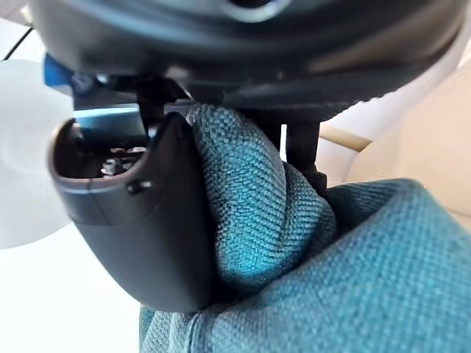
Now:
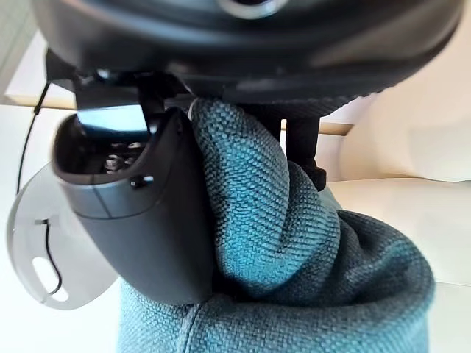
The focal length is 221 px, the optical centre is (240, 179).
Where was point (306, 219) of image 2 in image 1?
moved
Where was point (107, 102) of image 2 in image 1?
moved
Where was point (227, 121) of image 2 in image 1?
moved
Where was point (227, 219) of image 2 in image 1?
moved
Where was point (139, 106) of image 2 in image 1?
moved
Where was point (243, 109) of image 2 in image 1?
on the gripper
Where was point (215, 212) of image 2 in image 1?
moved
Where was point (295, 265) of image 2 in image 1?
moved
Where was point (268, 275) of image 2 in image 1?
moved
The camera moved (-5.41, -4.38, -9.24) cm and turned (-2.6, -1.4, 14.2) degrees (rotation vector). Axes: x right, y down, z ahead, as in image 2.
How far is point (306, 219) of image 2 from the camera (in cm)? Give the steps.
In image 1: it moved, so can't triangulate
Depth by eye ≈ 6.9 cm
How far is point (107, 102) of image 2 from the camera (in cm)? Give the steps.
In image 1: it moved, so can't triangulate
Depth by eye ≈ 5.0 cm
